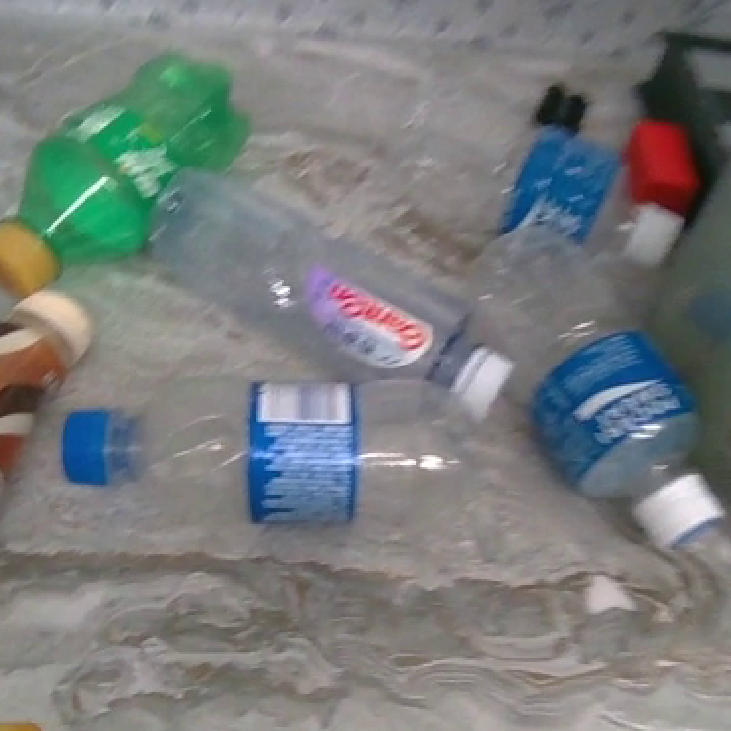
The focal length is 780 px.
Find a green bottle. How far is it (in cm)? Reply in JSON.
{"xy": [111, 170], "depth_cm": 34.7}
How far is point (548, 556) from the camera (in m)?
0.348
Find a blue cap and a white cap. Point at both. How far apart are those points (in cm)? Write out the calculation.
Blue cap: pixel (87, 448), depth ≈ 29.2 cm
White cap: pixel (678, 511), depth ≈ 32.2 cm
Offset across the image ≈ 23.5 cm
Depth offset = 32.2 - 29.2 = 3.0 cm
Straight-line distance = √(offset across the image² + depth offset²) = √(23.5² + 3.0²) = 23.7 cm
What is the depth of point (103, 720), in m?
0.279
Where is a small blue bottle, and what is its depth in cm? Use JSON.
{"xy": [564, 182], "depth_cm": 39.9}
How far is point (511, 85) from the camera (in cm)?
53.8
